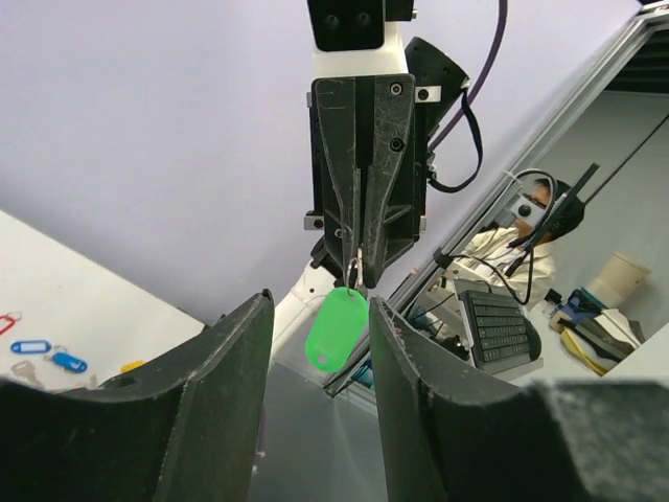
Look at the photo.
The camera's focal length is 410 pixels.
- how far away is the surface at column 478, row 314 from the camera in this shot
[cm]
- Depth: 71.2 cm.
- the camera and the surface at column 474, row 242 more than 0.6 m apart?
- yes
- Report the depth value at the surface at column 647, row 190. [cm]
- Maybe 285.3 cm.
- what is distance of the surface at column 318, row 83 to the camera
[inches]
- About 9.1 in from the camera.
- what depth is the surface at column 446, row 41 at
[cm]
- It's roughly 68.1 cm from the lens.
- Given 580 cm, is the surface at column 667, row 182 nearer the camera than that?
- yes
